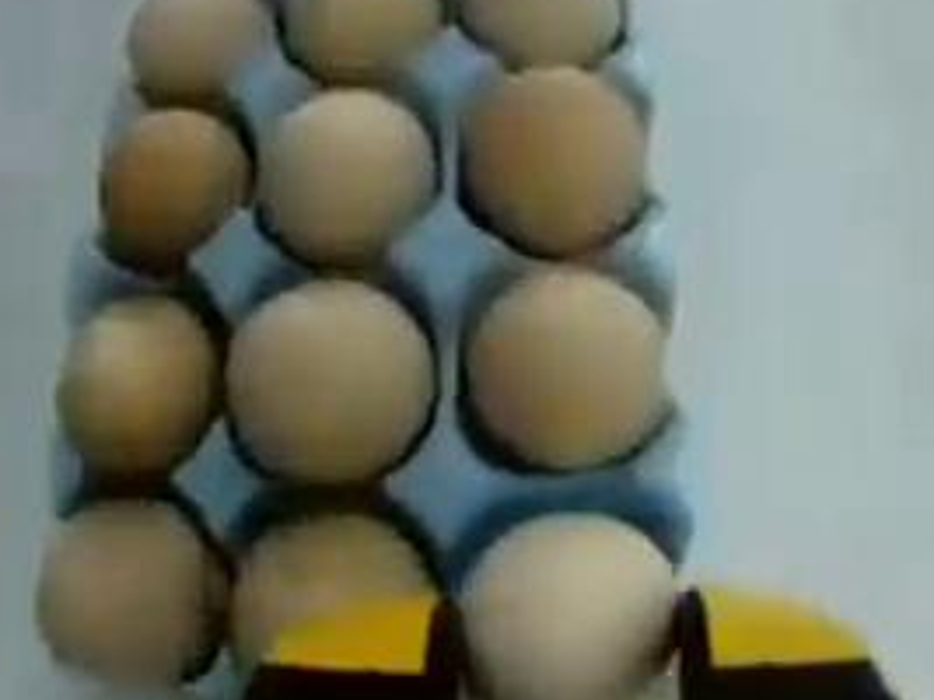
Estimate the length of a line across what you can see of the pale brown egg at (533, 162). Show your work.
Actual size ~ 3.8 cm
Opposite edges: (463, 162), (645, 162)
Size in pixels = 645 - 463 = 182 px
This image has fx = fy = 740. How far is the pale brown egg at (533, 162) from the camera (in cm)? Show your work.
Depth = focal length * actual size / size in pixels = 740 * 3.8 / 182 = 15.5 cm
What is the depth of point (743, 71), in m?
0.212
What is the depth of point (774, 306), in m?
0.182
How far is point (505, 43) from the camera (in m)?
0.169
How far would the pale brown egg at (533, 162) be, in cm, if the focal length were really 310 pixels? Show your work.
Depth = focal length * actual size / size in pixels = 310 * 3.8 / 182 = 6.5 cm
